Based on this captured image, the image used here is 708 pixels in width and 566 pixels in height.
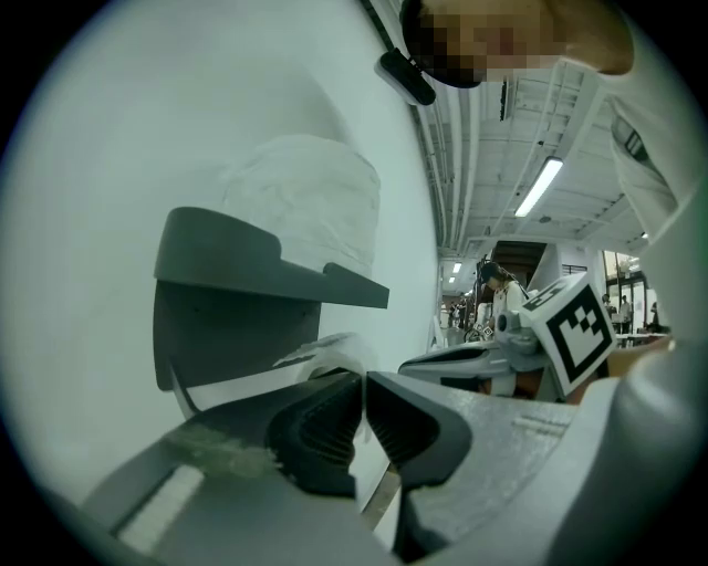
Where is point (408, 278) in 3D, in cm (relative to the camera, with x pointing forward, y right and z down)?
(69.4, 22.5, -3.1)

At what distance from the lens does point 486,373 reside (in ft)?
0.363

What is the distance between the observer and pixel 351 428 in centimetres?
8.7

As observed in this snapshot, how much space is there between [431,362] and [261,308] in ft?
0.585

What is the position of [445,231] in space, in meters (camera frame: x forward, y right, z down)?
(2.598, 1.532, -0.923)

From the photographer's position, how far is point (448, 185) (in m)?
1.619

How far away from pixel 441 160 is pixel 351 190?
75.18 inches

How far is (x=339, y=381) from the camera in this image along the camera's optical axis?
0.294 ft

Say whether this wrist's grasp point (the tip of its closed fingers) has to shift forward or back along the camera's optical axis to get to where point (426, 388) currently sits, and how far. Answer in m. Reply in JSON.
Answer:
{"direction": "back", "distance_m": 0.036}

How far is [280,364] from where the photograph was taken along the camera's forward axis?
0.159m

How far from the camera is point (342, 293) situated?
0.301 feet

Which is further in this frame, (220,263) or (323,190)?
(323,190)

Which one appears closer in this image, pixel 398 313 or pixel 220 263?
pixel 220 263

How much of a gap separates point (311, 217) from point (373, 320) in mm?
314

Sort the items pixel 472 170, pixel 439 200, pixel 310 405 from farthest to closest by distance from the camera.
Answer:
1. pixel 439 200
2. pixel 472 170
3. pixel 310 405

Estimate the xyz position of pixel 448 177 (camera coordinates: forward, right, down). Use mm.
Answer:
(1511, 1017, -1188)

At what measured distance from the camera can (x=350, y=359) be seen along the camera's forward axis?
10.8cm

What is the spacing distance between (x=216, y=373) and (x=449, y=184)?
2265 millimetres

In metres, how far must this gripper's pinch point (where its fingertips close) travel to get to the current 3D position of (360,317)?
0.204

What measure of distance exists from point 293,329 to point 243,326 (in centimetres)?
5.8

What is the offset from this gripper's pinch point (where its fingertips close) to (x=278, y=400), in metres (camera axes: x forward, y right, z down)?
(-0.051, -0.041, -0.004)

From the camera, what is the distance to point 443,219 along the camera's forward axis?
2275 mm

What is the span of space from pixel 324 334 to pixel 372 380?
5.57 inches

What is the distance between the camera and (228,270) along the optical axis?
41 millimetres

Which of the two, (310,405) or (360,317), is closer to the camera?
(310,405)

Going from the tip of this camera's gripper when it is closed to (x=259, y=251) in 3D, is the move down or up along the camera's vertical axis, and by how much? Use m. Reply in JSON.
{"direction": "up", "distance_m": 0.064}

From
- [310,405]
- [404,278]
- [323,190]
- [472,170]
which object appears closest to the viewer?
[310,405]
